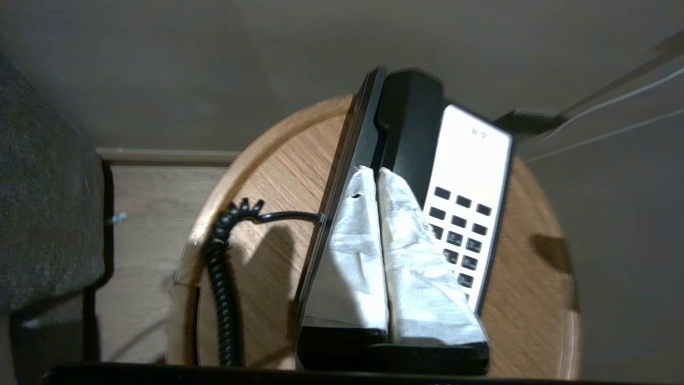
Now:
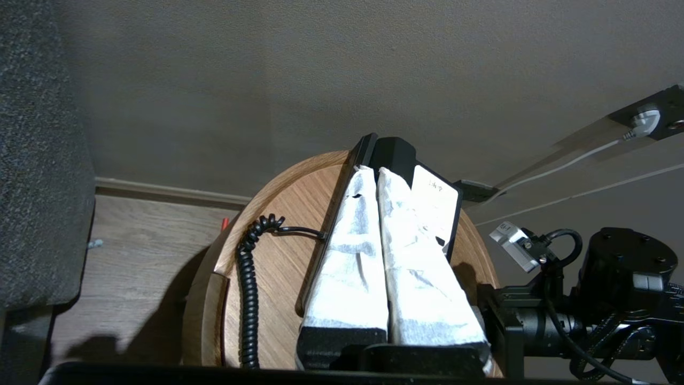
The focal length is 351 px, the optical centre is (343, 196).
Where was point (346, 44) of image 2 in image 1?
out of view
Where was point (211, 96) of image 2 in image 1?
[173, 42]
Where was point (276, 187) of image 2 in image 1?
[254, 159]
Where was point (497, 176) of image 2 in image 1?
[564, 101]
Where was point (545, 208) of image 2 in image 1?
[626, 133]
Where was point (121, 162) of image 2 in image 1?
[116, 132]
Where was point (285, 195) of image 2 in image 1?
[267, 168]
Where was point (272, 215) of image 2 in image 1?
[246, 200]
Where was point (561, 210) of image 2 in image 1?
[648, 134]
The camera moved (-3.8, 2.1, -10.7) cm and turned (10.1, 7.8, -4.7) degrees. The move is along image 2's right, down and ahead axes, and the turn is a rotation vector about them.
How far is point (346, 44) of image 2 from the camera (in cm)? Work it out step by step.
Same point in image 1: out of view, so can't triangulate
Depth by eye ≈ 39.4 cm
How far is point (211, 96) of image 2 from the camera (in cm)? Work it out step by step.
Same point in image 1: (173, 42)
Lens distortion: small
Corrected for the turn = (173, 42) rotated by (-10.1, -7.8, 4.7) degrees = (134, 88)
Parallax in x = 134 - 211 = -77 px
Pixels from centre = 134 - 343 = -209 px
Depth = (focal length × move right - pixels from centre × move ahead) / parallax = (351 × (-3.8) - (-209) × (-10.7)) / (-77) = (-1333.8 - 2236.3) / (-77) = -3570.1 / (-77) = 46.4 cm
